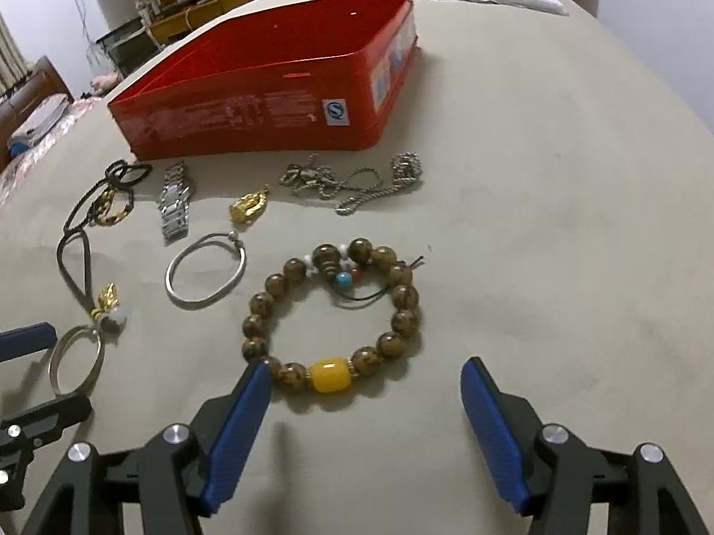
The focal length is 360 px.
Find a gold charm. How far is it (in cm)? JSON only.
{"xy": [247, 209], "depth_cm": 19.7}
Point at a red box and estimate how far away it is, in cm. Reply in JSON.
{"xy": [308, 76], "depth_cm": 18.6}
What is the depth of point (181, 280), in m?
0.178
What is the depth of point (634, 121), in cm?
22.9
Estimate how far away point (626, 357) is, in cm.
12.2
